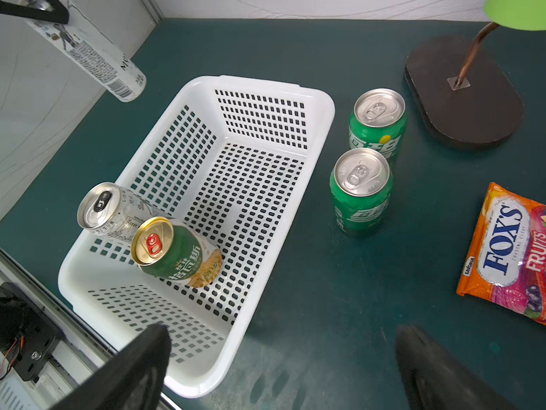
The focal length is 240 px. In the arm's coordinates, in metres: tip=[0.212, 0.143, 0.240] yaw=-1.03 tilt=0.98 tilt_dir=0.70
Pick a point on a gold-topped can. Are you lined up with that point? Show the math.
Gold-topped can: at (173, 254)
Where the gripper would land if it went straight down: (322, 343)
Offset right in the image ≈ -0.151 m
Offset up in the image ≈ 0.081 m
Image right, in the arm's axes = (cos(yaw), sin(yaw)) = (cos(-1.03), sin(-1.03)) = (0.515, -0.857)
Image up, in the arm's axes = (-sin(yaw), cos(yaw)) = (0.857, 0.515)
Move = offset right × image right + offset up × image up = -0.151 × (0.515, -0.857) + 0.081 × (0.857, 0.515) = (-0.008, 0.171) m
New position = tip + move = (0.212, 0.143) + (-0.008, 0.171) = (0.204, 0.314) m
Length of the move = √((-0.008)² + 0.171²) = 0.171 m
Lined up (within 0.02 m)? 0.171 ≥ 0.02, so no
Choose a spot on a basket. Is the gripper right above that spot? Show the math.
Basket: at (222, 164)
Where the gripper would land if it went straight down: (322, 343)
Offset right in the image ≈ -0.161 m
Offset up in the image ≈ 0.278 m
Image right, in the arm's axes = (cos(yaw), sin(yaw)) = (cos(-1.03), sin(-1.03)) = (0.515, -0.857)
Image up, in the arm's axes = (-sin(yaw), cos(yaw)) = (0.857, 0.515)
Move = offset right × image right + offset up × image up = -0.161 × (0.515, -0.857) + 0.278 × (0.857, 0.515) = (0.155, 0.281) m
New position = tip + move = (0.212, 0.143) + (0.155, 0.281) = (0.367, 0.424) m
Length of the move = √(0.155² + 0.281²) = 0.321 m
Lined up (within 0.02 m)? 0.321 ≥ 0.02, so no
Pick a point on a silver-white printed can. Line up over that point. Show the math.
Silver-white printed can: at (114, 211)
Where the gripper would land if it went straight down: (322, 343)
Offset right in the image ≈ -0.205 m
Offset up in the image ≈ 0.117 m
Image right, in the arm's axes = (cos(yaw), sin(yaw)) = (cos(-1.03), sin(-1.03)) = (0.515, -0.857)
Image up, in the arm's axes = (-sin(yaw), cos(yaw)) = (0.857, 0.515)
Move = offset right × image right + offset up × image up = -0.205 × (0.515, -0.857) + 0.117 × (0.857, 0.515) = (-0.005, 0.236) m
New position = tip + move = (0.212, 0.143) + (-0.005, 0.236) = (0.207, 0.379) m
Length of the move = √((-0.005)² + 0.236²) = 0.236 m
Lined up before moving (within 0.02 m)? 0.236 ≥ 0.02, so no
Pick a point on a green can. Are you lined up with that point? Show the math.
Green can: at (361, 178)
Where the gripper would land if it went straight down: (322, 343)
Offset right in the image ≈ 0.061 m
Offset up in the image ≈ 0.142 m
Image right, in the arm's axes = (cos(yaw), sin(yaw)) = (cos(-1.03), sin(-1.03)) = (0.515, -0.857)
Image up, in the arm's axes = (-sin(yaw), cos(yaw)) = (0.857, 0.515)
Move = offset right × image right + offset up × image up = 0.061 × (0.515, -0.857) + 0.142 × (0.857, 0.515) = (0.153, 0.021) m
New position = tip + move = (0.212, 0.143) + (0.153, 0.021) = (0.365, 0.164) m
Length of the move = √(0.153² + 0.021²) = 0.154 m
Lined up (within 0.02 m)? 0.154 ≥ 0.02, so no
